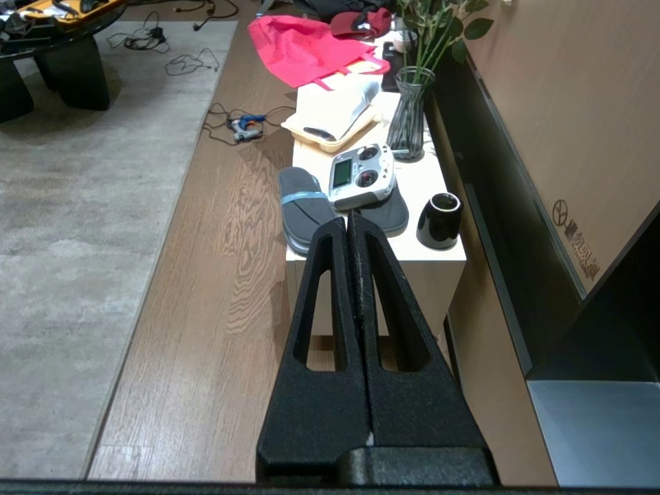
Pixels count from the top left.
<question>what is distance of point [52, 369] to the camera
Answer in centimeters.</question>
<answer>114 centimeters</answer>
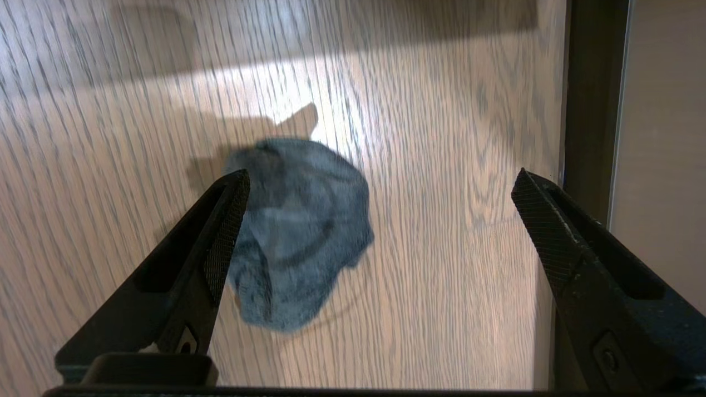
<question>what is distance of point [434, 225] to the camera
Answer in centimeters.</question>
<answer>36 centimeters</answer>
